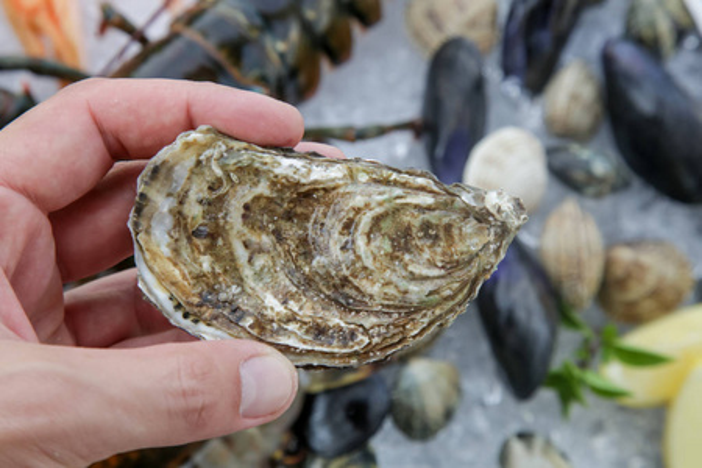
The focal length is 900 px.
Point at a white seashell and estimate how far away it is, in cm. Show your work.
Position in the image: (573, 253)
Edge pixels: (565, 202), (581, 309)
Span in pixels = sqrt((581 - 565)^2 + (309 - 202)^2) = 108 px
Real span ≈ 3.9 cm
Distance = focal length * real span / span in pixels = 900 * 3.9 / 108 = 32.5 cm
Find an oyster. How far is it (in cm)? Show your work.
Position in the image: (311, 248)
Edge pixels: (130, 226), (495, 267)
Span in pixels = sqrt((495 - 130)^2 + (267 - 226)^2) = 367 px
Real span ≈ 8.7 cm
Distance = focal length * real span / span in pixels = 900 * 8.7 / 367 = 21.3 cm
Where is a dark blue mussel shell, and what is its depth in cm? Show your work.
Position in the image: (520, 319)
Edge pixels: (515, 239), (526, 398)
Span in pixels = sqrt((526 - 515)^2 + (398 - 239)^2) = 159 px
Real span ≈ 5.5 cm
Distance = focal length * real span / span in pixels = 900 * 5.5 / 159 = 31.1 cm
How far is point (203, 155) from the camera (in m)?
0.21
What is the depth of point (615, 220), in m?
0.34
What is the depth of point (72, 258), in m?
0.24
